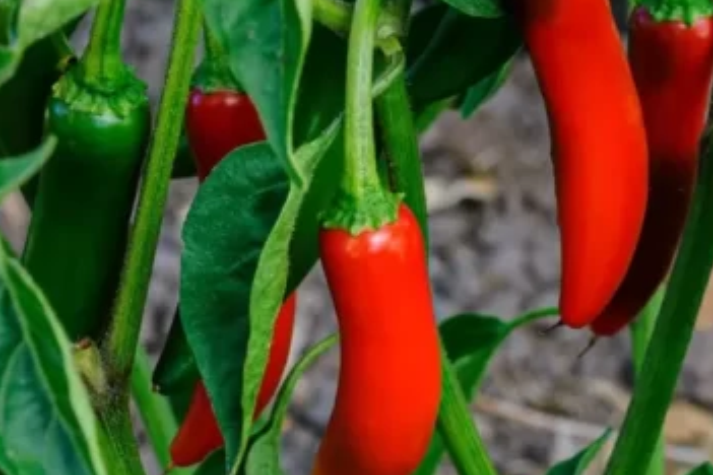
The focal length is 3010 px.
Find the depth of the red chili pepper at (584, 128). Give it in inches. 23.8in
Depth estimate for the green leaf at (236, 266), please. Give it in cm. 56.7cm
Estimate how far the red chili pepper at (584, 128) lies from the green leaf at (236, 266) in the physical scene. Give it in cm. 8.0cm
